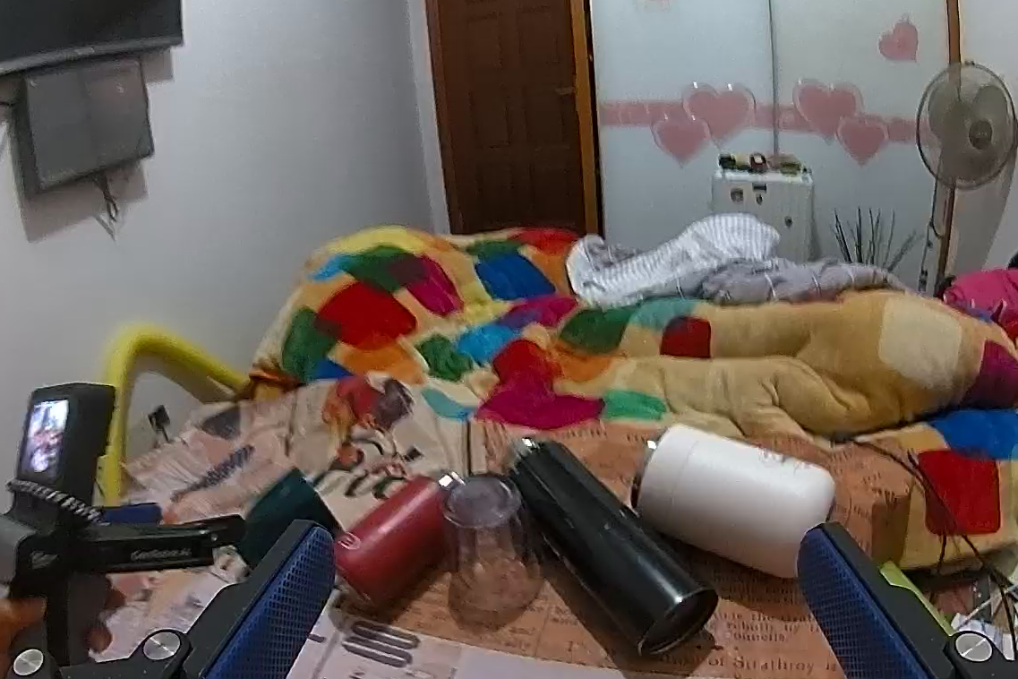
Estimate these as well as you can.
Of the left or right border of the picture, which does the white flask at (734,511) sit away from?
Left.
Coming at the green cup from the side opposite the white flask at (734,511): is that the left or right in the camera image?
Left.
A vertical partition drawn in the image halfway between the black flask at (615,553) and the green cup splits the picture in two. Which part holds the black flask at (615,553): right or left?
Right.
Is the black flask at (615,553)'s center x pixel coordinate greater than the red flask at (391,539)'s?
Yes.
